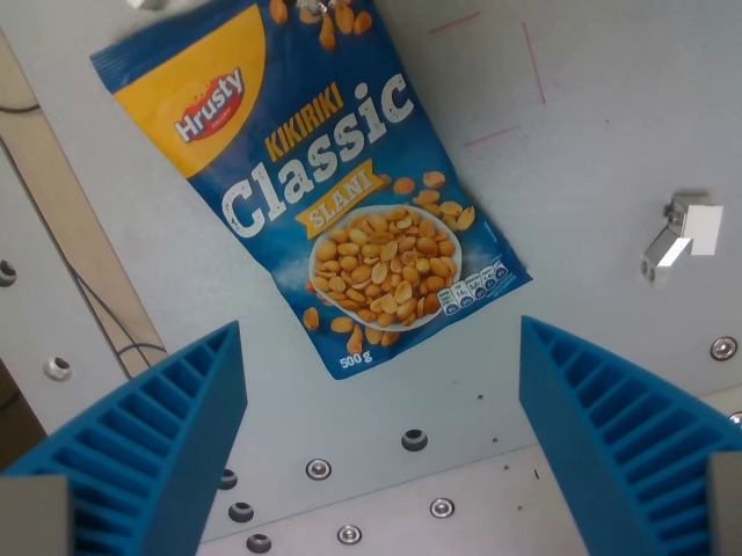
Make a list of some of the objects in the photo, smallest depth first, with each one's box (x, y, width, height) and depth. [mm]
1. blue peanut bag: [92, 0, 439, 379]; 372 mm
2. small metal bracket: [640, 195, 83, 92]; 411 mm

